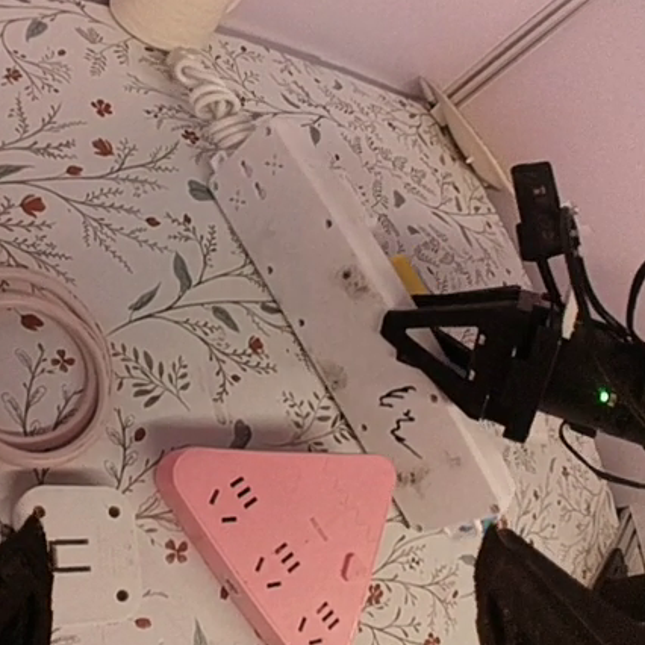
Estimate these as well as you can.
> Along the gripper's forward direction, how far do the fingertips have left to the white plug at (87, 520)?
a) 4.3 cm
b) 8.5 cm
b)
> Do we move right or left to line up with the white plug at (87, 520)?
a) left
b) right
a)
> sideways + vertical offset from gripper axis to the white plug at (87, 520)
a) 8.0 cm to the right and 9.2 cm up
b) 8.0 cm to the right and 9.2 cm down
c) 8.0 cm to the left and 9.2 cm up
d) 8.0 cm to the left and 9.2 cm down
d)
